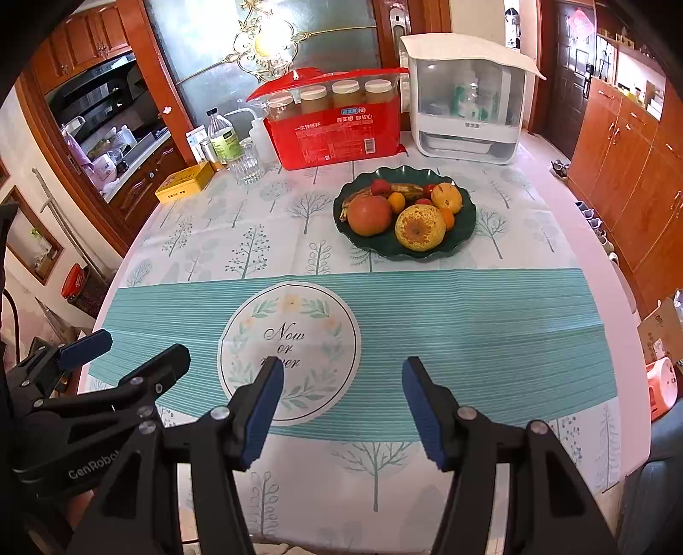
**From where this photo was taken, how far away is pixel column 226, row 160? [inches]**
24.2

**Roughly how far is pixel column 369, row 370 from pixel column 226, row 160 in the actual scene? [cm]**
67.0

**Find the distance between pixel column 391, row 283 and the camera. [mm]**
353

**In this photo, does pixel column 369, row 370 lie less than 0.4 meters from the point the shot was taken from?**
yes

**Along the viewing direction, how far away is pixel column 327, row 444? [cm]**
25.4

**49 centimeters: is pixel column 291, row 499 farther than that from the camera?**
no

